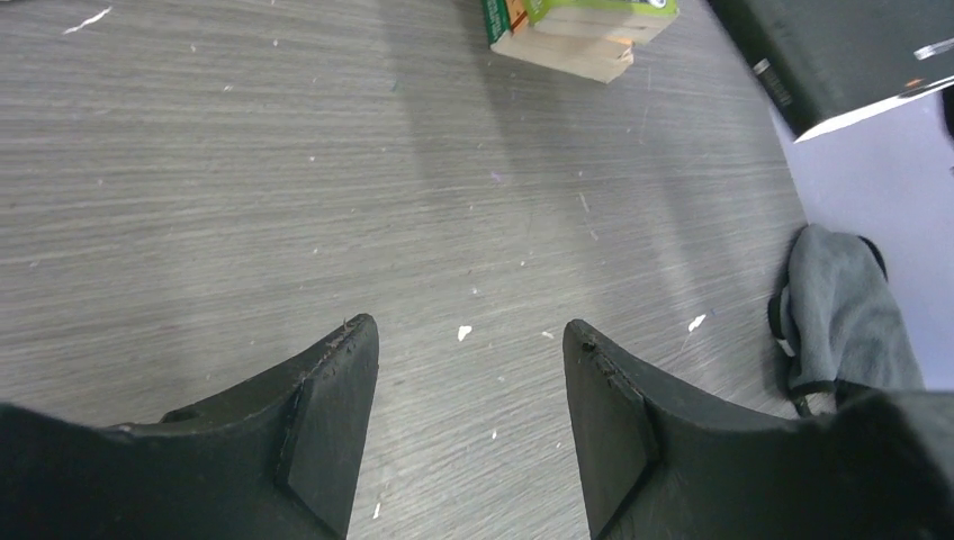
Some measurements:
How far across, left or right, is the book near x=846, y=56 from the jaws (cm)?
14.8 centimeters to the right
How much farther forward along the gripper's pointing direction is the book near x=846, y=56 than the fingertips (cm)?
10.4 centimeters
